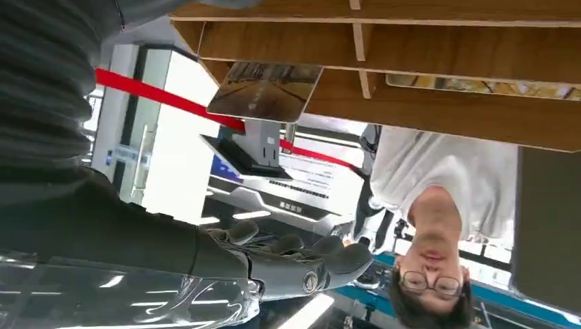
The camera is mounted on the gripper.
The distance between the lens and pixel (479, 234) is 0.77m.
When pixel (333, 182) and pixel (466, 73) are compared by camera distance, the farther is pixel (333, 182).
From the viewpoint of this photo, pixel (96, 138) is 3.53m away.
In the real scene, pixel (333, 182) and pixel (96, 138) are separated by 5.14m, point to point.
